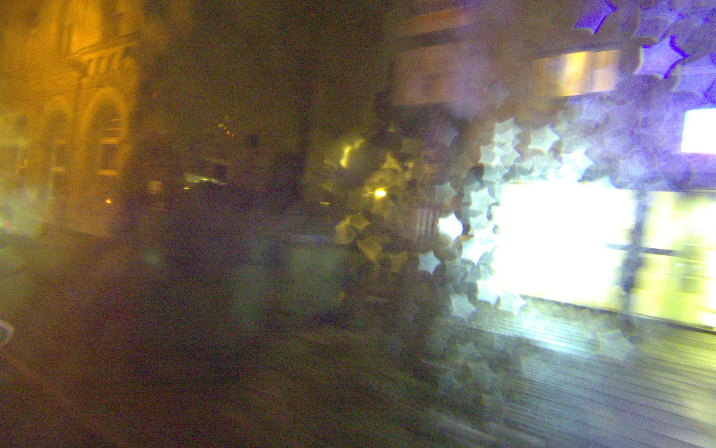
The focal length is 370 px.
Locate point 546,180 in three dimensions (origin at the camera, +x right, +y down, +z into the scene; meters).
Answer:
(4.52, -1.25, 8.90)

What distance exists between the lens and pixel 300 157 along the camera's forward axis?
15.3 metres

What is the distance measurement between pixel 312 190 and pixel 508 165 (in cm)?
847

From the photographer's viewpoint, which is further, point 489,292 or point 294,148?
point 294,148

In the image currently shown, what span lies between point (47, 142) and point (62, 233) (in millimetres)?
4170

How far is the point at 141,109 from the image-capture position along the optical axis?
390 inches

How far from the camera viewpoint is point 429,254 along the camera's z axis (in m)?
3.78

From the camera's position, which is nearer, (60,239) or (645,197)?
(645,197)

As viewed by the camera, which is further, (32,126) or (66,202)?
(32,126)

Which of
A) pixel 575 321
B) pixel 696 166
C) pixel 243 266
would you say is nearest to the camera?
pixel 243 266

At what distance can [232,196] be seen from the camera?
9072 mm

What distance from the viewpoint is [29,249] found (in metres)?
8.30

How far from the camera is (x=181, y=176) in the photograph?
35.3ft

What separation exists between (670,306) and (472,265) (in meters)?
4.25

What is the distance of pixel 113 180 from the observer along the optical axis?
31.2 ft

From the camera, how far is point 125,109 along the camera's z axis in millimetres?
10058

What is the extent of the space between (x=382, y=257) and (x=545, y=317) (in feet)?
31.0

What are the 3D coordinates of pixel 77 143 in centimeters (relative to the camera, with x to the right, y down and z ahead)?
(-888, -274, 1155)

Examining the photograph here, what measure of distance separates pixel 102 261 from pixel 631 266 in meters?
9.95

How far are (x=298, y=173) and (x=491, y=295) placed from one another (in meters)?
9.09

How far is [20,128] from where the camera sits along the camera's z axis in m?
14.7

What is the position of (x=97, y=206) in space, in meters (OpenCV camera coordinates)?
(-7.66, -0.77, 10.75)

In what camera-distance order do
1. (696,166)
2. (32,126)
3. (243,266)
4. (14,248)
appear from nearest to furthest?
(243,266), (696,166), (14,248), (32,126)
